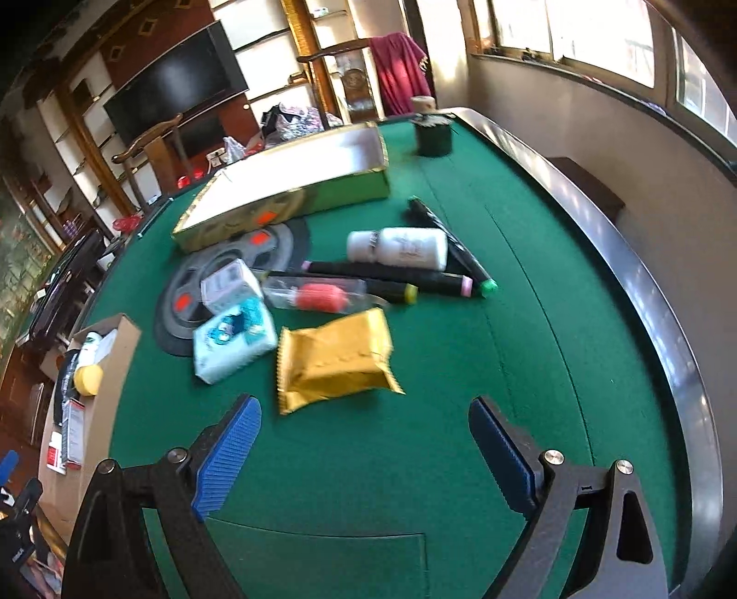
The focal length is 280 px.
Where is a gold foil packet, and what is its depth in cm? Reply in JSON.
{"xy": [336, 362], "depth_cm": 16.9}
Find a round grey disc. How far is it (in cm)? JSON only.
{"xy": [194, 295], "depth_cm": 29.1}
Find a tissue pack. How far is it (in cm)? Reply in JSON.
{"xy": [233, 341], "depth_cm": 21.0}
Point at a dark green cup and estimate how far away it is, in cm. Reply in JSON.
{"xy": [433, 134], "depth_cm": 33.0}
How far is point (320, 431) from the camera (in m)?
0.173
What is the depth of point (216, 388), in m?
0.210
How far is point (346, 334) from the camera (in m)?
0.181
